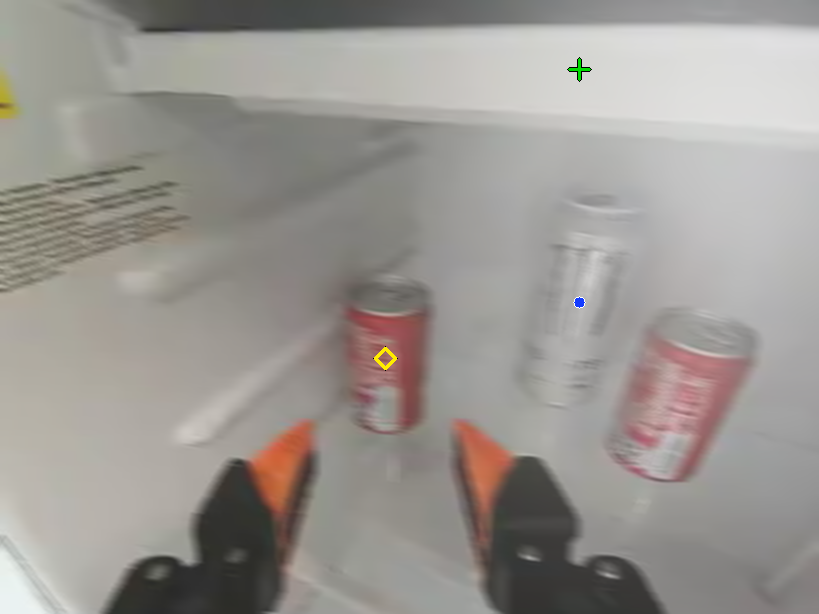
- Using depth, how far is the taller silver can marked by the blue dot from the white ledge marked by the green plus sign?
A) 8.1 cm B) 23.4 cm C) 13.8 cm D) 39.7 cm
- B
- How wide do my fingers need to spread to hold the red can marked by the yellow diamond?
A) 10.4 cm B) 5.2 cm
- B
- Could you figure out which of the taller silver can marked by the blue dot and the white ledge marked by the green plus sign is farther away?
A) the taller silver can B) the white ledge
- A
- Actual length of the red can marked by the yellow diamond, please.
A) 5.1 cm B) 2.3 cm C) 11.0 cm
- C
